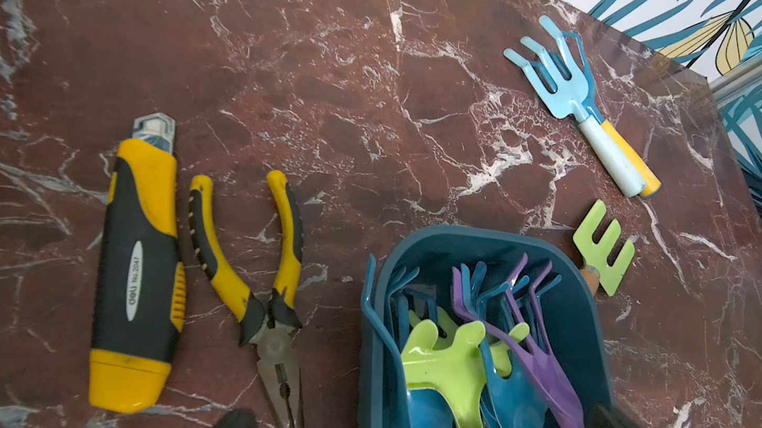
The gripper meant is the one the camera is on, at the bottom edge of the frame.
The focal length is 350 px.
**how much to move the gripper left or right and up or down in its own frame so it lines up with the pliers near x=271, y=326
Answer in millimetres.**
88 millimetres left and 55 millimetres down

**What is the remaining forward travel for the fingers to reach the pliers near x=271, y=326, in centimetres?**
about 9.6 centimetres

